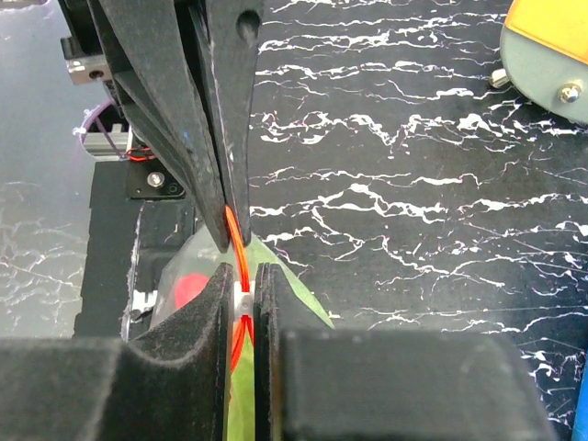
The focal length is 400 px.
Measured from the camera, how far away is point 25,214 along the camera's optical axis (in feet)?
1.45

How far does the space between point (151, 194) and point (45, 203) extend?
126 millimetres

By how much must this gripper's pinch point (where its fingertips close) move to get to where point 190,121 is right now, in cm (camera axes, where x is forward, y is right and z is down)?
(-2.2, -1.6, -5.0)

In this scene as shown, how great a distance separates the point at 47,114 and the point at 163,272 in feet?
0.94

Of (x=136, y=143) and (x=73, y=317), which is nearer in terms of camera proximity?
(x=73, y=317)

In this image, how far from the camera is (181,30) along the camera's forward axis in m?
0.12

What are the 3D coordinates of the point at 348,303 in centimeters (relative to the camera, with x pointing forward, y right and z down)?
(42.4, 5.7, 8.8)

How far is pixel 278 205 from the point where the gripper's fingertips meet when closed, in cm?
32.3

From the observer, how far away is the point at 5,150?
1.565 ft

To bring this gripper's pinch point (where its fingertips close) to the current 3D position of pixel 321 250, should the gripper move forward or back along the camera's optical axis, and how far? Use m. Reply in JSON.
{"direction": "forward", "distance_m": 0.300}

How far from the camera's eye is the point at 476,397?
0.103 ft

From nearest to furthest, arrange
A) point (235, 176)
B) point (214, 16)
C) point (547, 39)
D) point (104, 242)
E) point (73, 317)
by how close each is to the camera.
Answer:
point (214, 16) < point (235, 176) < point (73, 317) < point (104, 242) < point (547, 39)

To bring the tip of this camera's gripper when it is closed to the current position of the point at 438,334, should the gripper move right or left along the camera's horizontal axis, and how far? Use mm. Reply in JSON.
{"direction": "right", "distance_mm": 29}

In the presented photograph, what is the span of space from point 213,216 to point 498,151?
1.611 ft

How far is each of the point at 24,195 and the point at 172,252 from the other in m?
0.20

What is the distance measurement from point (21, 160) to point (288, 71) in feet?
1.21

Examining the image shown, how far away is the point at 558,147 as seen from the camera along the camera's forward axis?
53.8cm

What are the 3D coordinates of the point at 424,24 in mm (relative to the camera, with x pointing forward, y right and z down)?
(625, 201, -302)

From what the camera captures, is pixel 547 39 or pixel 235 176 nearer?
pixel 235 176

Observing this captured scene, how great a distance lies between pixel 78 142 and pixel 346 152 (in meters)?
0.34

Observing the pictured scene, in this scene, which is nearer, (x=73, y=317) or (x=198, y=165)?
(x=198, y=165)

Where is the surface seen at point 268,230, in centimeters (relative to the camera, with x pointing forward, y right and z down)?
(45.5, -3.0, 1.1)

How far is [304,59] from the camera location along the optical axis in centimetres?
57.6

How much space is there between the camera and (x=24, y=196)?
452mm

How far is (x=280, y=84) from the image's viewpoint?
1.810 feet

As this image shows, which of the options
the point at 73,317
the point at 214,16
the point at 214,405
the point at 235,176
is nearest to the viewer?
the point at 214,405

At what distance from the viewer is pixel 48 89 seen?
1.712ft
